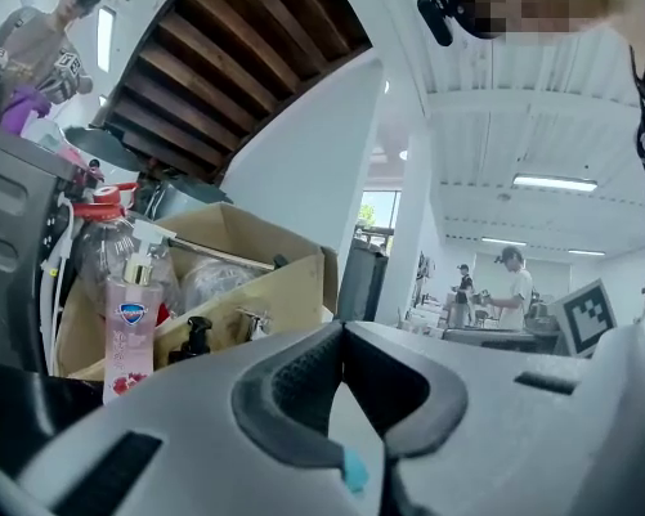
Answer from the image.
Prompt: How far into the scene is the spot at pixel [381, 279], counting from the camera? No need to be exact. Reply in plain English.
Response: About 1.7 m from the camera.

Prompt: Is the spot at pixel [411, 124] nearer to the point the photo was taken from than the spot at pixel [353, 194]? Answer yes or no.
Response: no

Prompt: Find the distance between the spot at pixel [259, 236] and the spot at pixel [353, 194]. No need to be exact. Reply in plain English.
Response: About 0.6 m.

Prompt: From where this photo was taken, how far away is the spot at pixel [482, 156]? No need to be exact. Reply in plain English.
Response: Maybe 1.8 m.

